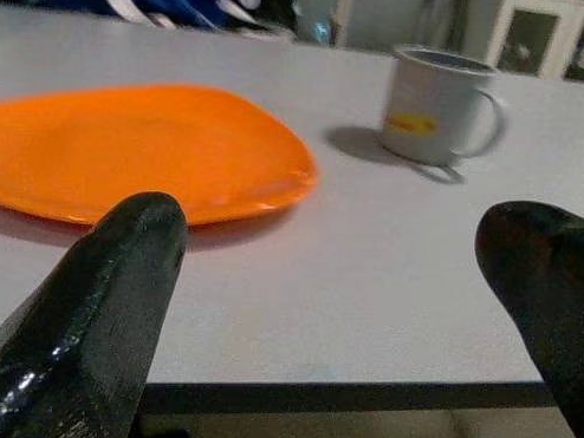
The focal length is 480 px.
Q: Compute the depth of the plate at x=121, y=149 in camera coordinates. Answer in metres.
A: 0.321
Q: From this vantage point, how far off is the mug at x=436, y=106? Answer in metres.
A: 0.368
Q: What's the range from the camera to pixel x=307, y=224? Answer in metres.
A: 0.279
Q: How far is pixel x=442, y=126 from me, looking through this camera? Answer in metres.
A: 0.374
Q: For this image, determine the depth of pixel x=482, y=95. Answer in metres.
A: 0.363
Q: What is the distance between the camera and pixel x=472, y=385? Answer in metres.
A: 0.193
